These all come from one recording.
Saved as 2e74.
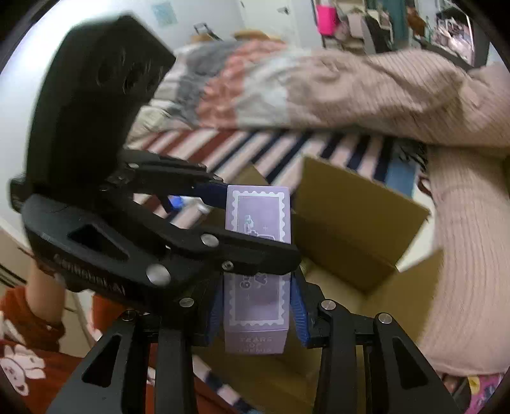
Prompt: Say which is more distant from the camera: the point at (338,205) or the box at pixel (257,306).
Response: the point at (338,205)

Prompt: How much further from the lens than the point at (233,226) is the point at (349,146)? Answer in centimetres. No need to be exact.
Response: 30 centimetres

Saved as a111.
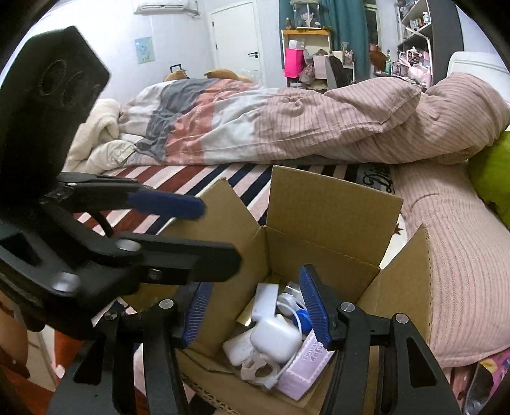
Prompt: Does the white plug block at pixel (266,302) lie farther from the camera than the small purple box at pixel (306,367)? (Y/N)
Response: Y

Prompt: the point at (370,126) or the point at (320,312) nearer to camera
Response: the point at (320,312)

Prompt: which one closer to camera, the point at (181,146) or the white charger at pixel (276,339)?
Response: the white charger at pixel (276,339)

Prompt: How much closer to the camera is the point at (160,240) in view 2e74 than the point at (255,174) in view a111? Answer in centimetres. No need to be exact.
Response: 43 centimetres

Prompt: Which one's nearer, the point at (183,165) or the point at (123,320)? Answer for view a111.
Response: the point at (123,320)

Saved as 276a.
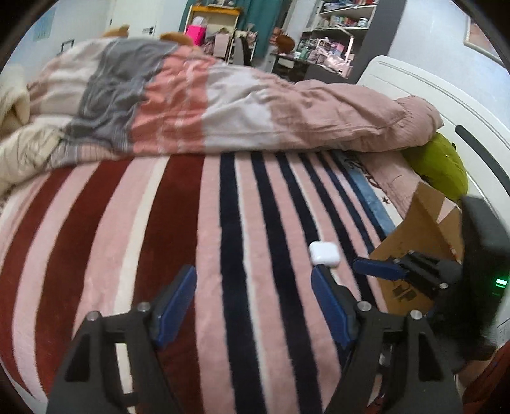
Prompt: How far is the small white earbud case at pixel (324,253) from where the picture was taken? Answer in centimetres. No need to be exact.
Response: 28 centimetres

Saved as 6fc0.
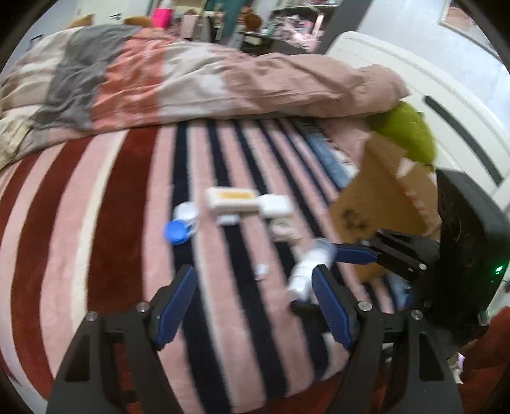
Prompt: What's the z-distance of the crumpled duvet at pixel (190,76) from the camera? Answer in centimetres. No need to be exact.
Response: 34 centimetres

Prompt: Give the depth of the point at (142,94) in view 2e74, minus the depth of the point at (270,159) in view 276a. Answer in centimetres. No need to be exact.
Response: -39 centimetres

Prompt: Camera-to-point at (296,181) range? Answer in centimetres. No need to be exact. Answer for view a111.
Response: 18 centimetres

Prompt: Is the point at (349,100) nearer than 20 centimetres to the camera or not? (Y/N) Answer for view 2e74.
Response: N

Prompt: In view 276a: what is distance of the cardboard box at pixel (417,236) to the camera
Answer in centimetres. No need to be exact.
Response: 21 centimetres

